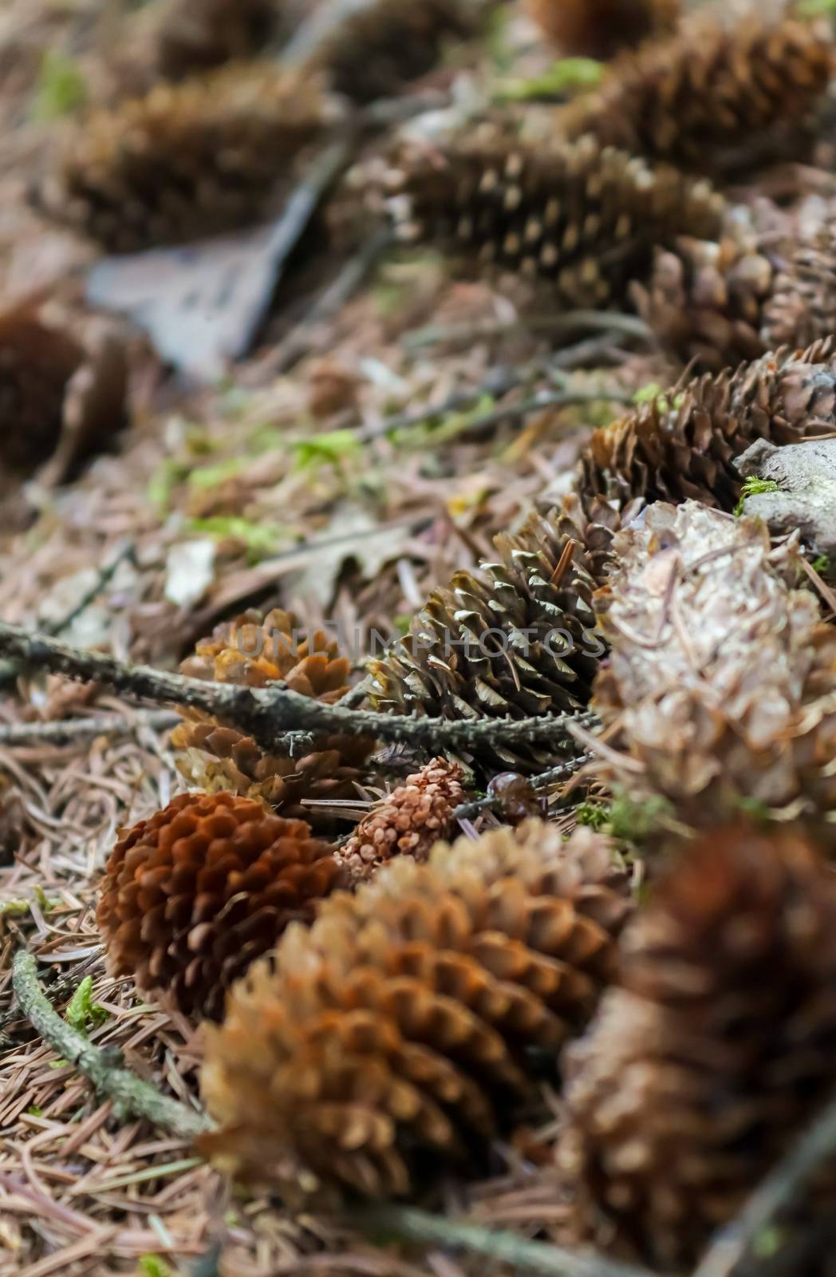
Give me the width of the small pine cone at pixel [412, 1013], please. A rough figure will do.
4 cm
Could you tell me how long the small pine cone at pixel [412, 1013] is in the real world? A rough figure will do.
7 cm
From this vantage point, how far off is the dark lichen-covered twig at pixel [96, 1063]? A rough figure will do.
23 cm
